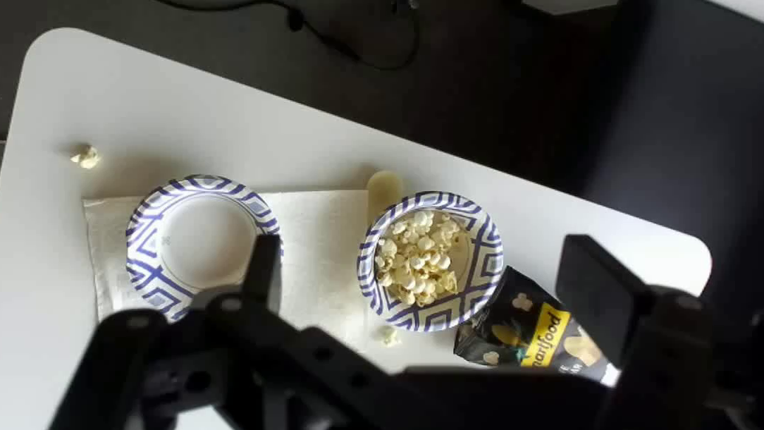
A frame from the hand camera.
To pick up the popcorn bowl located at (478, 265), how wide is it across?
[a] 15.0 cm [b] 8.9 cm [c] 5.3 cm [d] 3.1 cm
[a]
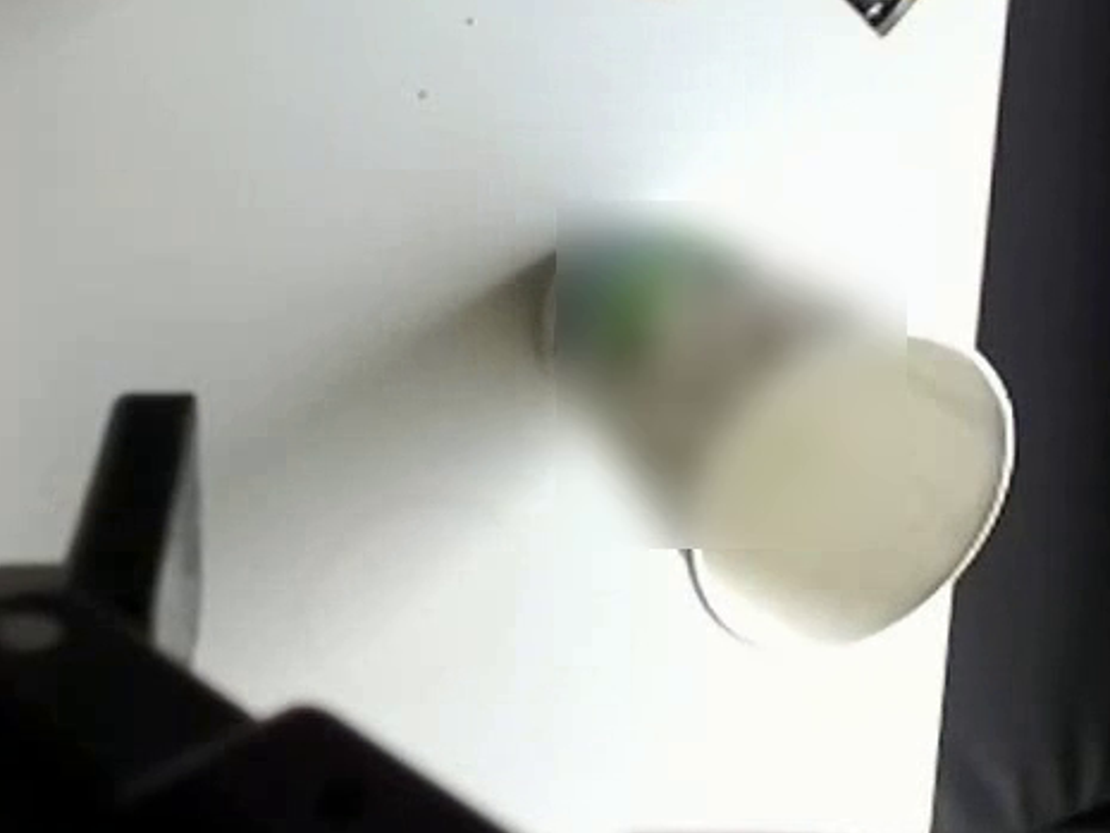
To pick up the cup located at (808, 428), how wide is it across?
[a] 7.5 cm [b] 16.1 cm
[a]
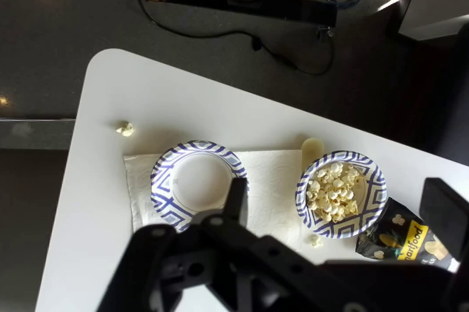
To pick up the bowl located at (369, 190), how wide is it across?
[a] 15.0 cm [b] 56.0 cm [c] 28.9 cm
[a]
